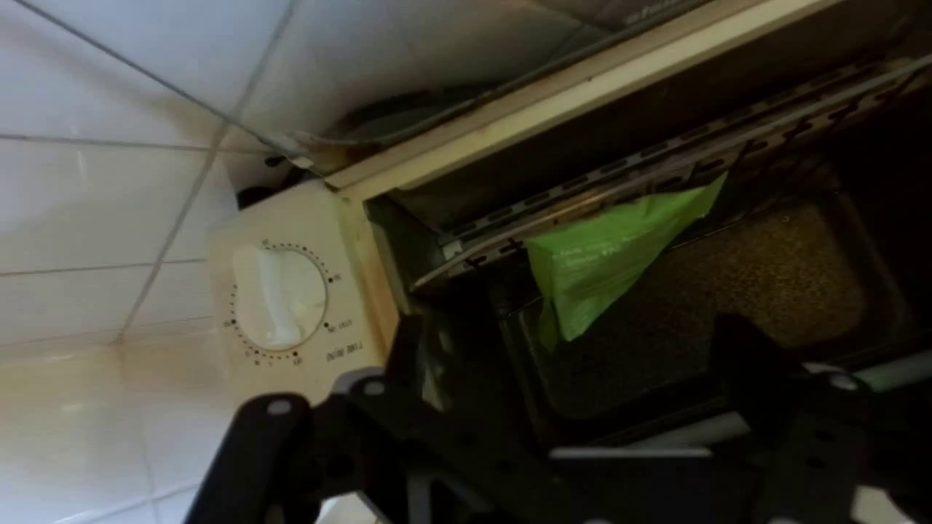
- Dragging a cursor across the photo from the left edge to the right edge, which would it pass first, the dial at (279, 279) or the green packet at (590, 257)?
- The dial.
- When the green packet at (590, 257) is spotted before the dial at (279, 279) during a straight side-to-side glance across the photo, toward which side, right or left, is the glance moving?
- Left.
